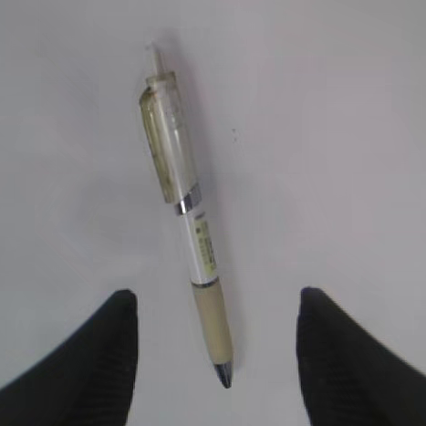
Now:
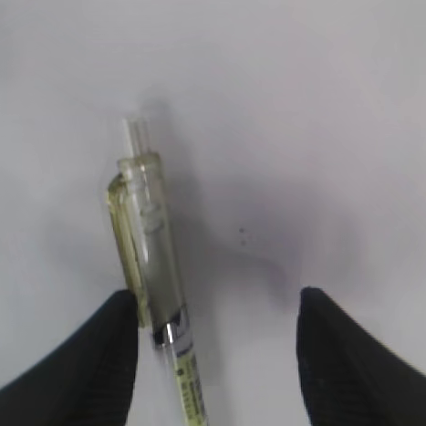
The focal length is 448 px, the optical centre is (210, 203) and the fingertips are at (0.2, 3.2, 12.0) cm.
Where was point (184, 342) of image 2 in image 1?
[199, 209]
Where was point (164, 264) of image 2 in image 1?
[183, 153]
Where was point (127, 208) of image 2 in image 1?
[154, 112]
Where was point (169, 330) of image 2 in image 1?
[187, 200]
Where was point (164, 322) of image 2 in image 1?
[184, 195]
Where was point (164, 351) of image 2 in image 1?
[185, 216]
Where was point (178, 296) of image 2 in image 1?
[193, 177]
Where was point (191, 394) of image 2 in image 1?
[205, 247]
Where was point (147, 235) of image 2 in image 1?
[170, 131]
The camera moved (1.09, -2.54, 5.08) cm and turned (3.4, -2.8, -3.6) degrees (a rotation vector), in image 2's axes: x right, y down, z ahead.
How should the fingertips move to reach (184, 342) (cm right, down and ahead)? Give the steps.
Same point in image 1: (199, 209)
Lens distortion: small
Without the rotation = (199, 209) rotated by (-3.4, 2.8, 3.6) degrees = (220, 236)
Shift in y = 236 - 342 = -106 px
Pixels from centre = 236 - 203 = 33 px
Depth = (focal length * move down - pixels from centre * move ahead) / shift = (448 * (-2.54) - 33 * 5.08) / (-106) = (-1137.92 - 167.64) / (-106) = -1305.56 / (-106) = 12.3 cm
Right of the camera = (x - centre x) * depth / focal length = (184 - 210) * 12.3 / 448 = -0.7 cm
Down from the camera = (y - centre y) * depth / focal length = (342 - 203) * 12.3 / 448 = 3.8 cm
Offset = (right, down, depth) - fingertips = (-0.7, 3.8, 12.3) - (0.2, 3.2, 12.0) = (-0.9, 0.6, 0.3) cm
Would closing now pinch that exact spot? yes
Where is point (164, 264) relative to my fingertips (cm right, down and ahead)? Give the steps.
Same point in image 1: (183, 153)
Lens distortion: small
Without the rotation = (183, 153) rotated by (-3.4, 2.8, 3.6) degrees = (207, 179)
Shift in y = 179 - 264 = -85 px
Pixels from centre = 179 - 203 = -24 px
Depth = (focal length * move down - pixels from centre * move ahead) / shift = (448 * (-2.54) - (-24) * 5.08) / (-85) = (-1137.92 - (-121.92)) / (-85) = -1016 / (-85) = 12.0 cm
Right of the camera = (x - centre x) * depth / focal length = (164 - 210) * 12.0 / 448 = -1.2 cm
Down from the camera = (y - centre y) * depth / focal length = (264 - 203) * 12.0 / 448 = 1.6 cm
Offset = (right, down, depth) - fingertips = (-1.2, 1.6, 12.0) - (0.2, 3.2, 12.0) = (-1.4, -1.6, 0.0) cm
Would closing now pinch that exact spot? maybe
